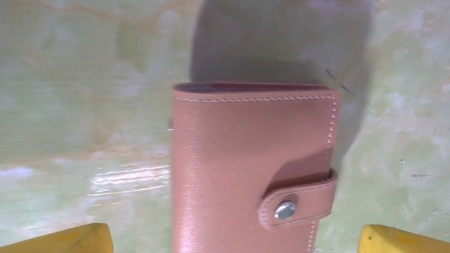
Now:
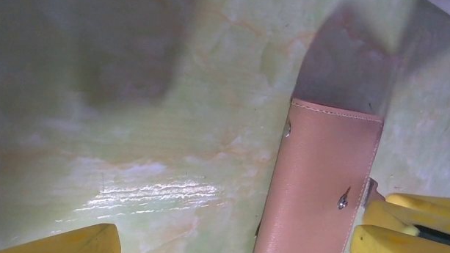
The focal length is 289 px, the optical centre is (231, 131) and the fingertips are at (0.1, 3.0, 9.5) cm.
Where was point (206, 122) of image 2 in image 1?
[66, 123]
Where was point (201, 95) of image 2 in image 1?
[48, 96]
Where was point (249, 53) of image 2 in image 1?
[97, 40]
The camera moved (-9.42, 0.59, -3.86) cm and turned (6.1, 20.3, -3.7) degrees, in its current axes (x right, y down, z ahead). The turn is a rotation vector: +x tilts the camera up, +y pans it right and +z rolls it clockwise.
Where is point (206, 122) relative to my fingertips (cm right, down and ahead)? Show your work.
Match in image 1: (66, 123)
Lens distortion: small
With the camera's turn undone = (66, 123) rotated by (-6.1, -20.3, 3.7) degrees = (-114, 138)
Parallax in x = -114 - 206 = -320 px
Pixels from centre = -114 - 231 = -345 px
Depth = (focal length × move right - pixels from centre × move ahead) / parallax = (289 × (-9.42) - (-345) × (-3.86)) / (-320) = (-2722.38 - 1331.7) / (-320) = -4054.08 / (-320) = 12.7 cm
Right of the camera = (x - centre x) × depth / focal length = (206 - 231) × 12.7 / 289 = -1.1 cm
Down from the camera = (y - centre y) × depth / focal length = (122 - 131) × 12.7 / 289 = -0.4 cm
Offset = (right, down, depth) - fingertips = (-1.1, -0.4, 12.7) - (0.1, 3.0, 9.5) = (-1.2, -3.4, 3.2) cm
Is that point where the fingertips would close? no
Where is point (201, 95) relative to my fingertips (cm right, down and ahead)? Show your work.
Match in image 1: (48, 96)
Lens distortion: small
With the camera's turn undone = (48, 96) rotated by (-6.1, -20.3, 3.7) degrees = (-140, 100)
Parallax in x = -140 - 201 = -341 px
Pixels from centre = -140 - 231 = -371 px
Depth = (focal length × move right - pixels from centre × move ahead) / parallax = (289 × (-9.42) - (-371) × (-3.86)) / (-341) = (-2722.38 - 1432.06) / (-341) = -4154.44 / (-341) = 12.2 cm
Right of the camera = (x - centre x) × depth / focal length = (201 - 231) × 12.2 / 289 = -1.3 cm
Down from the camera = (y - centre y) × depth / focal length = (95 - 131) × 12.2 / 289 = -1.5 cm
Offset = (right, down, depth) - fingertips = (-1.3, -1.5, 12.2) - (0.1, 3.0, 9.5) = (-1.4, -4.5, 2.7) cm
Is that point where the fingertips would close? no
